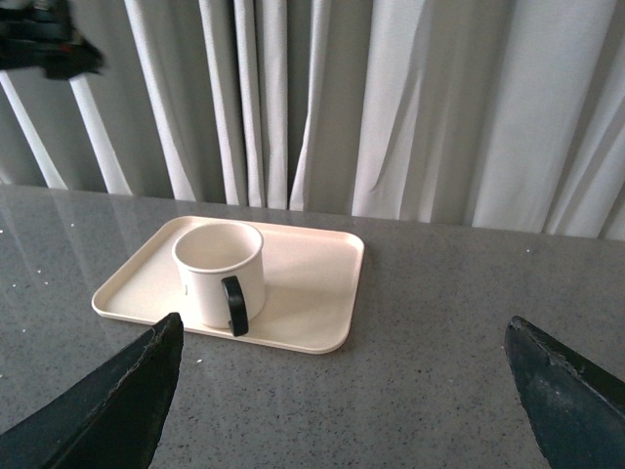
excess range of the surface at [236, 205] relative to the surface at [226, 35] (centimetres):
15
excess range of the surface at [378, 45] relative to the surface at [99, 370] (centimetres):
40
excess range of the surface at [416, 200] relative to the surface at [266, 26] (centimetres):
11
